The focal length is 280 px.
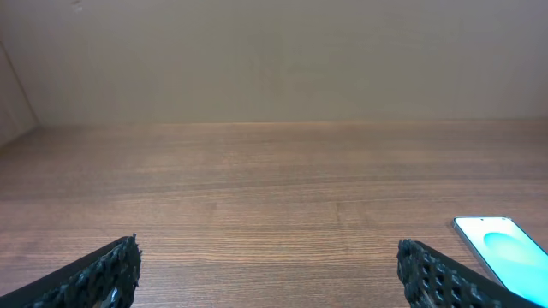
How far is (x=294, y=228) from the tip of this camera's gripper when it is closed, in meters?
0.257

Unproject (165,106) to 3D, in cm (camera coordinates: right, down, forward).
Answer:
(-24.5, -10.8, 62.2)

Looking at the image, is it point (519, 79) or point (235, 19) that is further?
point (519, 79)

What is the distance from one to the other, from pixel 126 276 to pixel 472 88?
2.360 ft

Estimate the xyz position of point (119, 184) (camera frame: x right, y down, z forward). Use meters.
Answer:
(-0.244, 0.047, 0.434)

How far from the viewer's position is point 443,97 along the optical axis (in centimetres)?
60.7

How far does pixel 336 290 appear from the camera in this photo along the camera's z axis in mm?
270

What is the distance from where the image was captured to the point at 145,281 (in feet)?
0.931

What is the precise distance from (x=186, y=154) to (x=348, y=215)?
0.310 metres

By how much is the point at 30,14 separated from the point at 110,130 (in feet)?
0.832

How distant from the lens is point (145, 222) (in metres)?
0.359

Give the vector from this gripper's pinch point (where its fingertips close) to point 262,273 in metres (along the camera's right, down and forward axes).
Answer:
(-0.012, 0.090, 0.194)

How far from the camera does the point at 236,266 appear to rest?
297 mm

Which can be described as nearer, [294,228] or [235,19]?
[294,228]

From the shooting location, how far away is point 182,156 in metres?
0.507

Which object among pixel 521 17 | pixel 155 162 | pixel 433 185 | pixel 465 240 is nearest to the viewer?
pixel 465 240

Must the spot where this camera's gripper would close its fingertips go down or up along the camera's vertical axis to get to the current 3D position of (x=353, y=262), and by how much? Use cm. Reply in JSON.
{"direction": "down", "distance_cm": 8.3}

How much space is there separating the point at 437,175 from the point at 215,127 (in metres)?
0.439

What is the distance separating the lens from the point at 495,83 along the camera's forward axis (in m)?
0.590

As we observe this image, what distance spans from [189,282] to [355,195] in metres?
0.245

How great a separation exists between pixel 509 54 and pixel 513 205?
0.365 meters

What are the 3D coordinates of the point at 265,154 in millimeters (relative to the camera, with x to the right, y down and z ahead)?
(-18, 0, 507)

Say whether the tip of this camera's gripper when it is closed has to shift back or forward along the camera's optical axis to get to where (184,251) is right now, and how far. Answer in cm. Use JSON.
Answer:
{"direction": "forward", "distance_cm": 22.2}

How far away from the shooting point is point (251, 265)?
0.298 m

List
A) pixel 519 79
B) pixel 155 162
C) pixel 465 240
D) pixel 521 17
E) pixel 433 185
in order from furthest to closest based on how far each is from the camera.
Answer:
pixel 519 79 → pixel 521 17 → pixel 155 162 → pixel 433 185 → pixel 465 240

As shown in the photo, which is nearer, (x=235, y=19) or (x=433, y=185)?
(x=433, y=185)

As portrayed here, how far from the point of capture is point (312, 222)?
0.353m
